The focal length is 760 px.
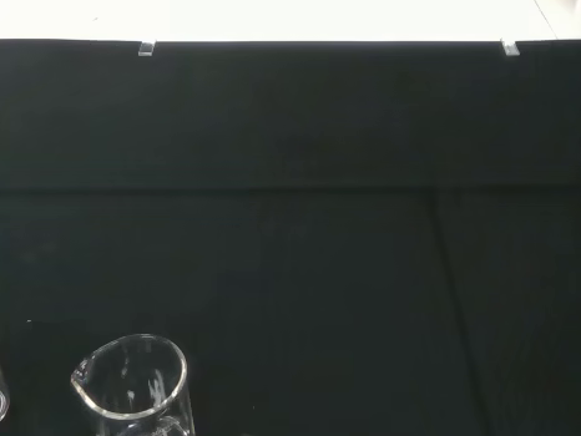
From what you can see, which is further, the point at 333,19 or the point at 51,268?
the point at 333,19

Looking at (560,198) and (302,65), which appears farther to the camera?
(302,65)

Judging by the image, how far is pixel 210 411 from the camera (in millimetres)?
589

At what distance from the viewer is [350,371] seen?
2.019ft

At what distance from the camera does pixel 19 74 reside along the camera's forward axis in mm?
974

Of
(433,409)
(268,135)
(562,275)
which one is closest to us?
(433,409)

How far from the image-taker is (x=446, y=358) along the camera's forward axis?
0.625 m

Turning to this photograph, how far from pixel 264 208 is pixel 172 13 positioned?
1.469 m

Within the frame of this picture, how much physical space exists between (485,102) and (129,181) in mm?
435

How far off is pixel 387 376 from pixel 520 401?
10.5 cm

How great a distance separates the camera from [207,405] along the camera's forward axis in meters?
0.593

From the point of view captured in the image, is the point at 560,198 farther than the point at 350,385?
Yes

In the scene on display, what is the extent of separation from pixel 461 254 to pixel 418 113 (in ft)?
0.806

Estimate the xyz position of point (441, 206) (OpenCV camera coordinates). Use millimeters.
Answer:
(155, -12, 773)

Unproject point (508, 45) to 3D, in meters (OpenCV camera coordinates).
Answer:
(0.298, -0.237, 1.032)

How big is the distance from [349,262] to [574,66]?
0.484 metres

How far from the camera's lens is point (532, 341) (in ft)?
2.088

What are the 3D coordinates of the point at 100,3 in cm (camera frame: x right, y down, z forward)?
(-52.0, -59.2, 213.5)

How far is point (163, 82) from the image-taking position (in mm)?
960

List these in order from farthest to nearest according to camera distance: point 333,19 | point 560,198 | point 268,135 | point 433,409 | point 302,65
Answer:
point 333,19
point 302,65
point 268,135
point 560,198
point 433,409

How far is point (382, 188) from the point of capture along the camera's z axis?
794mm

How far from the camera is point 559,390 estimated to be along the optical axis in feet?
1.964

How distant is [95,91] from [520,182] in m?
0.515
